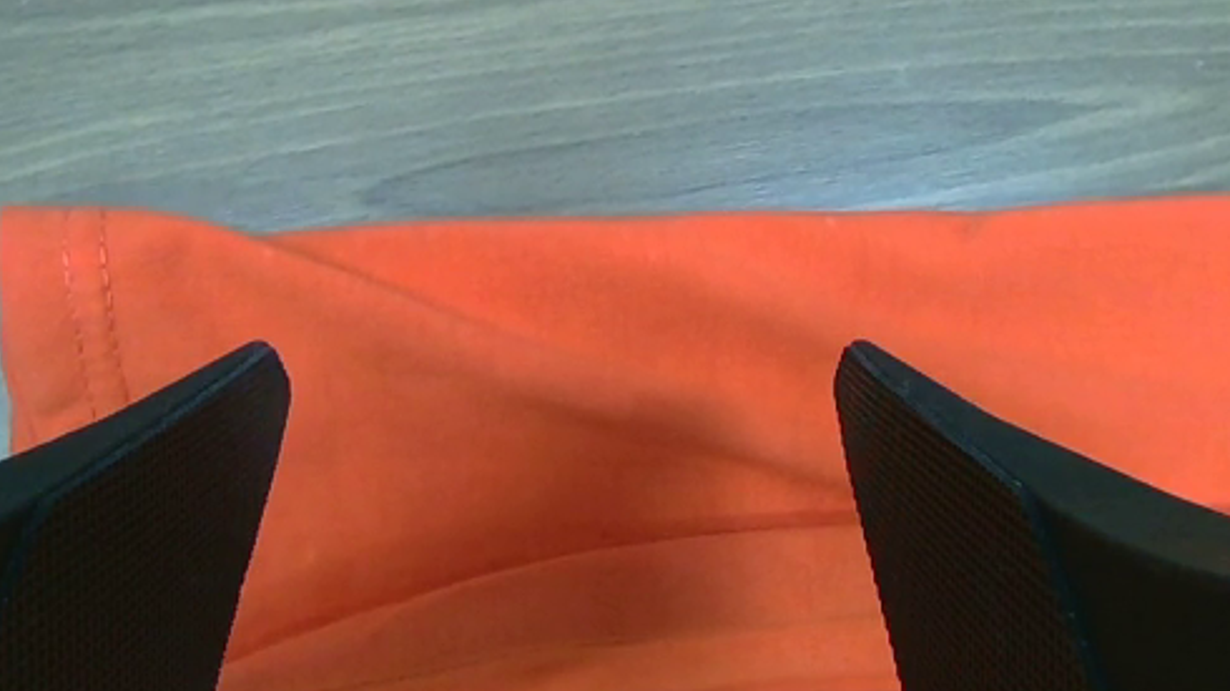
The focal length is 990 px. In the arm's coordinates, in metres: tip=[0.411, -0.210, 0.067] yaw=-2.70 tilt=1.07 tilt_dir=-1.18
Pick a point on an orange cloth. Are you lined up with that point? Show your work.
Orange cloth: pixel (558, 594)
Where the gripper would land if lowered vertically: (540, 382)
Offset right in the picture ≈ 0.003 m
Offset up in the picture ≈ -0.038 m
Picture right, in the arm's axes = (cos(yaw), sin(yaw)) = (cos(-2.70), sin(-2.70)) = (-0.904, -0.427)
Picture up, in the arm's axes = (-sin(yaw), cos(yaw)) = (0.427, -0.904)
Move = offset right × picture right + offset up × picture up = 0.003 × (-0.904, -0.427) + (-0.038) × (0.427, -0.904) = (-0.019, 0.033) m
Target = tip + move = (0.411, -0.210) + (-0.019, 0.033) = (0.392, -0.177) m
Distance to move = √((-0.019)² + 0.033²) = 0.038 m
Lined up (within 0.02 m)? 0.038 ≥ 0.02, so no
